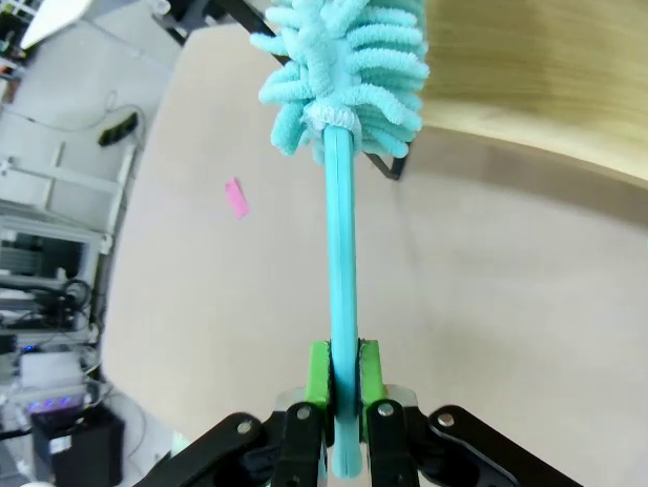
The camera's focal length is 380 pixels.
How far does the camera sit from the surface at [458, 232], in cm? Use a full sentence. Measured from the camera, the surface at [458, 232] is 35.8 cm away.
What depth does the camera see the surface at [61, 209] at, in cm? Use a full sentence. Measured from the camera, the surface at [61, 209] is 213.4 cm away.
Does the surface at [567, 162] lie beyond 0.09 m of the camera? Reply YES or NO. YES.
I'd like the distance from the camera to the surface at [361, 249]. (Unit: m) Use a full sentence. From the viewpoint of this photo, the surface at [361, 249] is 0.395 m away.
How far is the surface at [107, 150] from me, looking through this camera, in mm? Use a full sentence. Along the camera's viewing axis, the surface at [107, 150] is 2013 mm out.
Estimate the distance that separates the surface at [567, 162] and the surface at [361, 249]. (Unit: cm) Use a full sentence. The distance from the surface at [567, 162] to the surface at [361, 249] is 23.6 cm.
